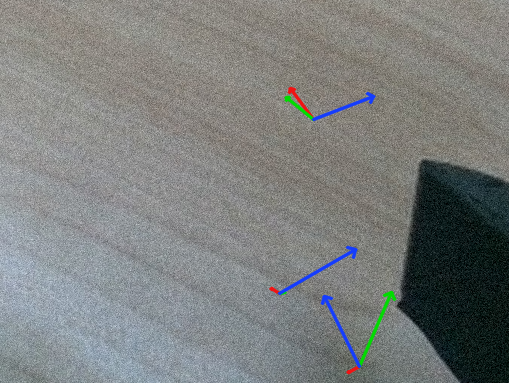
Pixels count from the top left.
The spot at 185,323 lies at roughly 0.130 m from the camera.
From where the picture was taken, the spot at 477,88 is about 0.167 m away.
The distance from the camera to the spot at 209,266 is 0.136 m.
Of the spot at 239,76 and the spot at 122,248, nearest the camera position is the spot at 122,248.
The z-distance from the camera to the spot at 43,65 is 0.151 m.
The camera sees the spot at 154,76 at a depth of 0.154 m.
